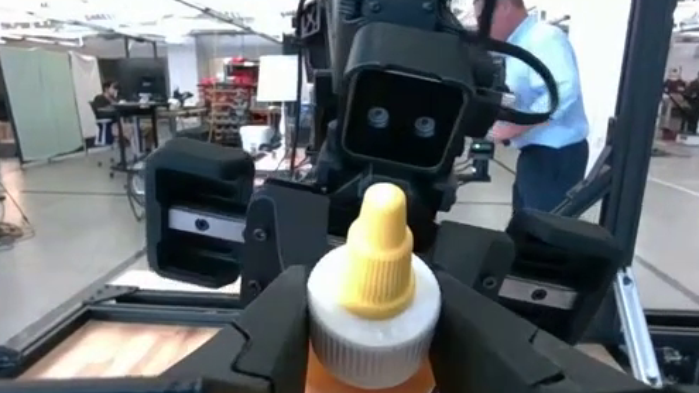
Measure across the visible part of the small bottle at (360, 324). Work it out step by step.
True span ≈ 2.3 cm
Opposite edges: (310, 322), (433, 328)
Span in pixels = √((433 − 310)² + (328 − 322)²) = 123 px
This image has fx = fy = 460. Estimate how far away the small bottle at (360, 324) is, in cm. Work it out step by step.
Depth = focal length × true span / span in pixels = 460 × 2.3 / 123 = 8.6 cm
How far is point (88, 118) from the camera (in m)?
5.34
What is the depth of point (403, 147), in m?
0.18
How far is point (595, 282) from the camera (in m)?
0.18
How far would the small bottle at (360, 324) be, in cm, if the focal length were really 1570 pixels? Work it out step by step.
Depth = focal length × true span / span in pixels = 1570 × 2.3 / 123 = 29.4 cm
